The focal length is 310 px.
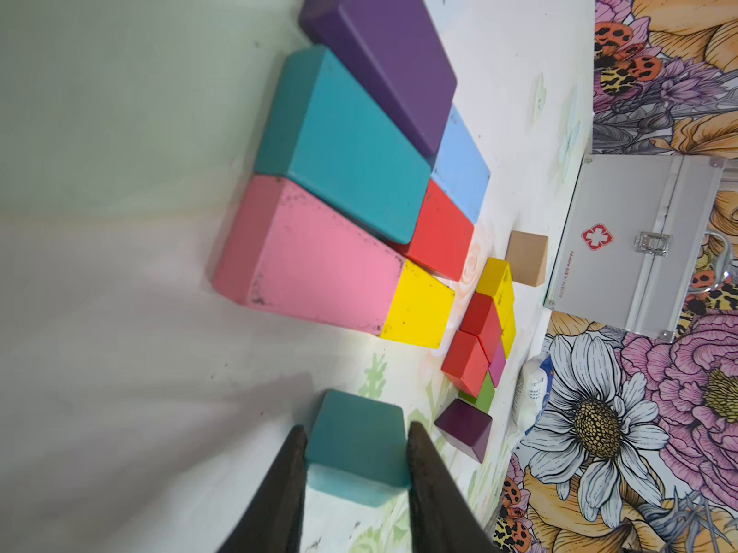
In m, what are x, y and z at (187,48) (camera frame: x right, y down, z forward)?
(-0.036, -0.042, 0.059)

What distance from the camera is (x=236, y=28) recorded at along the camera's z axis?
6.5 cm

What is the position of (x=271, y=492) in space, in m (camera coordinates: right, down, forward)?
(-0.022, 0.045, 0.069)

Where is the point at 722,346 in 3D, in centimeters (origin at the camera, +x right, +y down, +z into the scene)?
(64.9, 12.0, 59.6)

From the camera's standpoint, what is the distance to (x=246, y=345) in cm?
8.5

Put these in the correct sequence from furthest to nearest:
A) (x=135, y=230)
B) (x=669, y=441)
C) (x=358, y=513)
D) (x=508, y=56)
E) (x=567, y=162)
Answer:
(x=669, y=441) > (x=567, y=162) > (x=508, y=56) > (x=358, y=513) > (x=135, y=230)

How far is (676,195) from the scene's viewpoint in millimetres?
463

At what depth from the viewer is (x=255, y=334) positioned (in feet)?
0.285

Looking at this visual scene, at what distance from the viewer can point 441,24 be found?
12.5 centimetres

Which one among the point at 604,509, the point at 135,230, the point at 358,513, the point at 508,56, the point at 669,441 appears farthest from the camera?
the point at 604,509

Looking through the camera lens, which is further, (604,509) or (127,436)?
(604,509)

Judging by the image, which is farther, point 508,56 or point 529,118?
point 529,118

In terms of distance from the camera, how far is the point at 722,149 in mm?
572

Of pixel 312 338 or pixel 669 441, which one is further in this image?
pixel 669 441

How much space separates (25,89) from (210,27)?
0.033 metres

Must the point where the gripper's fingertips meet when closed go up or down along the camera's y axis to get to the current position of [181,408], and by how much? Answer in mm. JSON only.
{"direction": "up", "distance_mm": 18}

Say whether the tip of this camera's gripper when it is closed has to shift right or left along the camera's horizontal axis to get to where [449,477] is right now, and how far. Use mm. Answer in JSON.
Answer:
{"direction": "right", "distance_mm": 22}

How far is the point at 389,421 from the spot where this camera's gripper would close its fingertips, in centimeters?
1.5

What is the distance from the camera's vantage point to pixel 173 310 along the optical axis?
0.068 m

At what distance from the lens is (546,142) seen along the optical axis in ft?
1.023

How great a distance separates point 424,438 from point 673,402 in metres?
0.796

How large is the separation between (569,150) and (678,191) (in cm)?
19.5

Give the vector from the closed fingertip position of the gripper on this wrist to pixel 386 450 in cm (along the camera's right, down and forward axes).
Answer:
(0.8, 0.2, 0.0)

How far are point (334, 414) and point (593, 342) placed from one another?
785mm

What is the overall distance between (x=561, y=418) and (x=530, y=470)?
13.5 centimetres

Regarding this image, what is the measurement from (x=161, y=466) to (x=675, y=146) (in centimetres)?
87.0

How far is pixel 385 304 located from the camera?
0.110 m
